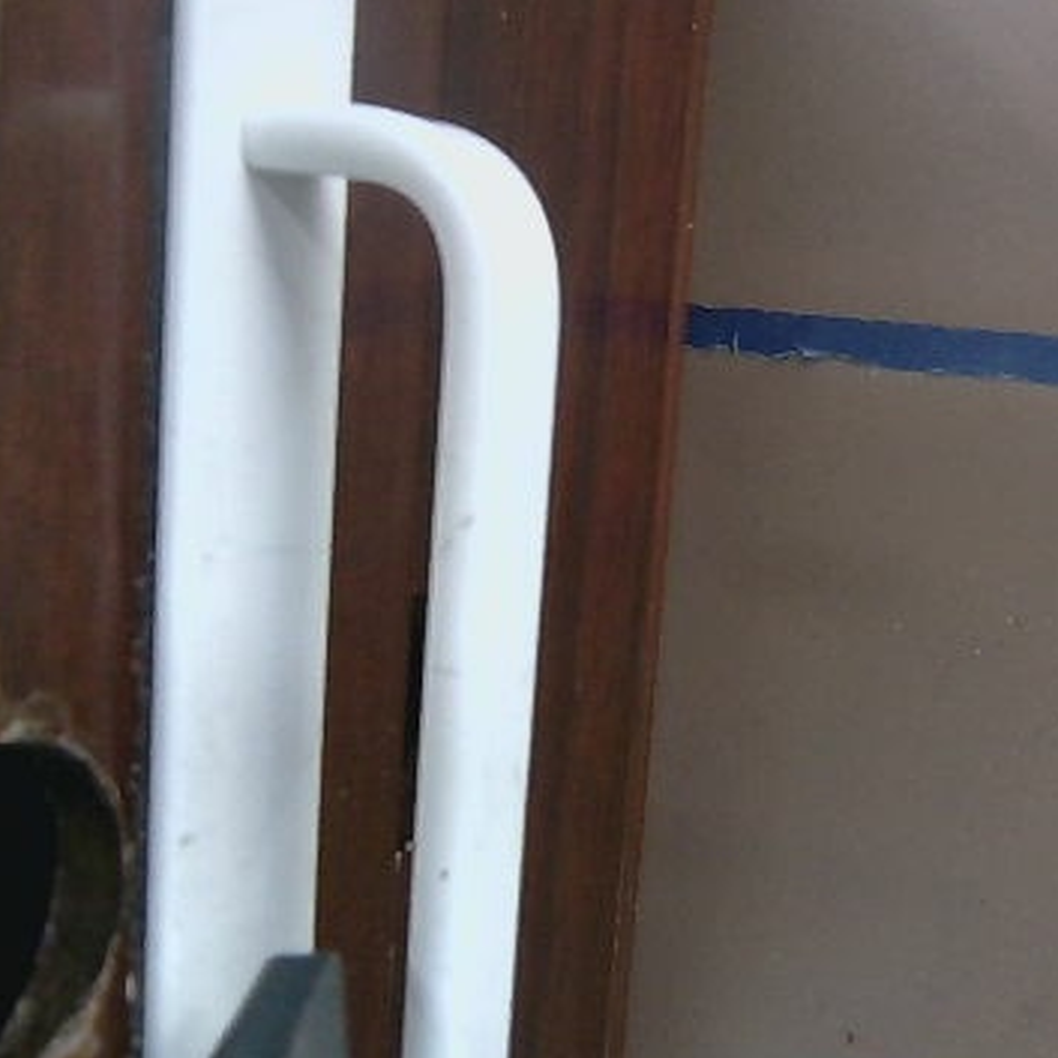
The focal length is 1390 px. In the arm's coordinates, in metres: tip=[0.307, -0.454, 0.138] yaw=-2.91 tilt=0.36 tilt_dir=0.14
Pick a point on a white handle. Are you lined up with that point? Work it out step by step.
White handle: pixel (268, 124)
Spot straight below the gripper: (943, 704)
Offset right in the picture ≈ -0.042 m
Offset up in the picture ≈ 0.096 m
Picture right, in the arm's axes = (cos(yaw), sin(yaw)) = (cos(-2.91), sin(-2.91)) = (-0.973, -0.230)
Picture up, in the arm's axes = (-sin(yaw), cos(yaw)) = (0.230, -0.973)
Move = offset right · picture right + offset up · picture up = -0.042 · (-0.973, -0.230) + 0.096 · (0.230, -0.973) = (0.063, -0.084) m
Target = tip + move = (0.307, -0.454) + (0.063, -0.084) = (0.370, -0.538) m
Length of the move = √(0.063² + (-0.084)²) = 0.105 m
Lined up (within 0.02 m)? 0.105 ≥ 0.02, so no
